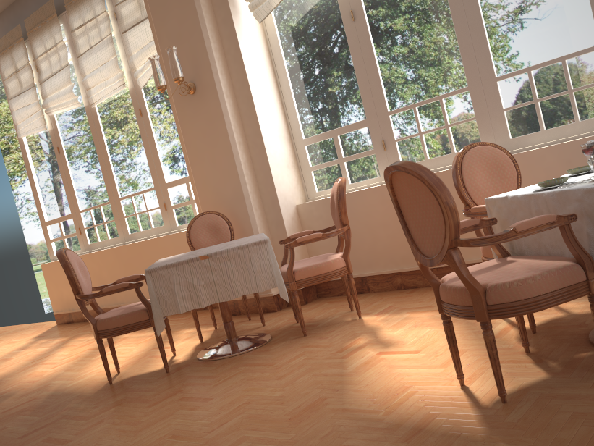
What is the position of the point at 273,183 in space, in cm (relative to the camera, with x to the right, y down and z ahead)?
(-19, -32, 516)

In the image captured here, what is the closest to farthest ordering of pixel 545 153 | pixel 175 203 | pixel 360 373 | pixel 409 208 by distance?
pixel 409 208 → pixel 360 373 → pixel 545 153 → pixel 175 203

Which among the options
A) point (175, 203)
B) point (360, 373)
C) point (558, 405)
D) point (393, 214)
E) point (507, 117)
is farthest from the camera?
point (175, 203)

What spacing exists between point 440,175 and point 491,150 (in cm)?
98

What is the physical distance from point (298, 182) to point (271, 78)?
0.89 metres

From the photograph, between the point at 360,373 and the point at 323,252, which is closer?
the point at 360,373

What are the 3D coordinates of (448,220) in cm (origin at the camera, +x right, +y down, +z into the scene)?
(52, -1, 222)

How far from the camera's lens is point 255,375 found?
3.47 m

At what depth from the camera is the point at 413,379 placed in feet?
9.16

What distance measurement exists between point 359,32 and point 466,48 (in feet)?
2.79

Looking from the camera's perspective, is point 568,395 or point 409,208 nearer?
point 568,395

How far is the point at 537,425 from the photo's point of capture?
6.82ft

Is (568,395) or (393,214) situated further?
(393,214)

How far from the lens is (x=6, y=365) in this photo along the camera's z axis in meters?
5.86

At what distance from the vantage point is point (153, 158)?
6.57 m

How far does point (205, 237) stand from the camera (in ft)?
16.8

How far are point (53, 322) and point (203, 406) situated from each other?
19.9ft

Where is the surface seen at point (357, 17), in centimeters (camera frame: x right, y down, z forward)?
(45, -153, 481)

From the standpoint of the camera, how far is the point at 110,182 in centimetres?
709

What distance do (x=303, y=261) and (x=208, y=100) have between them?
66.4 inches

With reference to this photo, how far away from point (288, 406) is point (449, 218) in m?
1.18

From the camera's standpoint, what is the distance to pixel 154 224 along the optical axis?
267 inches

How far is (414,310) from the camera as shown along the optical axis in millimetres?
4069
